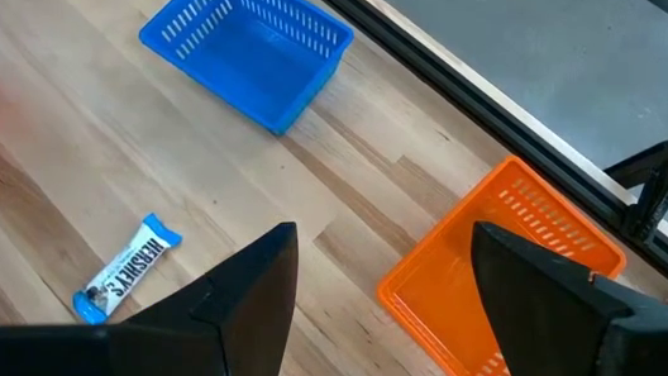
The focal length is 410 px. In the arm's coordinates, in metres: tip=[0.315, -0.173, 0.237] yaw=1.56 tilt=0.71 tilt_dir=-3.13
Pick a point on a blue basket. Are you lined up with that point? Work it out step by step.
Blue basket: at (249, 42)
Spot straight below the gripper: (371, 292)
Error right in the image ≈ -0.120 m
Error up in the image ≈ 0.238 m
Image right, in the arm's axes = (cos(yaw), sin(yaw)) = (cos(1.56), sin(1.56)) = (0.011, 1.000)
Image up, in the arm's axes = (-sin(yaw), cos(yaw)) = (-1.000, 0.011)
Move = error right · image right + error up · image up = -0.120 · (0.011, 1.000) + 0.238 · (-1.000, 0.011) = (-0.239, -0.117) m
Goal = tip + move = (0.315, -0.173) + (-0.239, -0.117) = (0.076, -0.290) m
Distance to move = √((-0.239)² + (-0.117)²) = 0.266 m
Lined up (within 0.02 m)? 0.266 ≥ 0.02, so no
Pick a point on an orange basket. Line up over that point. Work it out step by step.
Orange basket: at (451, 285)
Spot straight below the gripper: (371, 292)
Error right in the image ≈ 0.066 m
Error up in the image ≈ 0.006 m
Image right, in the arm's axes = (cos(yaw), sin(yaw)) = (cos(1.56), sin(1.56)) = (0.011, 1.000)
Image up, in the arm's axes = (-sin(yaw), cos(yaw)) = (-1.000, 0.011)
Move = error right · image right + error up · image up = 0.066 · (0.011, 1.000) + 0.006 · (-1.000, 0.011) = (-0.005, 0.066) m
Goal = tip + move = (0.315, -0.173) + (-0.005, 0.066) = (0.310, -0.107) m
Distance to move = √((-0.005)² + 0.066²) = 0.066 m
Lined up before moving (within 0.02 m)? 0.066 ≥ 0.02, so no
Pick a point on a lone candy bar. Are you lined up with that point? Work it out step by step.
Lone candy bar: at (127, 269)
Spot straight below the gripper: (371, 292)
Error right in the image ≈ -0.198 m
Error up in the image ≈ 0.016 m
Image right, in the arm's axes = (cos(yaw), sin(yaw)) = (cos(1.56), sin(1.56)) = (0.011, 1.000)
Image up, in the arm's axes = (-sin(yaw), cos(yaw)) = (-1.000, 0.011)
Move = error right · image right + error up · image up = -0.198 · (0.011, 1.000) + 0.016 · (-1.000, 0.011) = (-0.018, -0.198) m
Goal = tip + move = (0.315, -0.173) + (-0.018, -0.198) = (0.297, -0.371) m
Distance to move = √((-0.018)² + (-0.198)²) = 0.199 m
Lined up (within 0.02 m)? 0.199 ≥ 0.02, so no
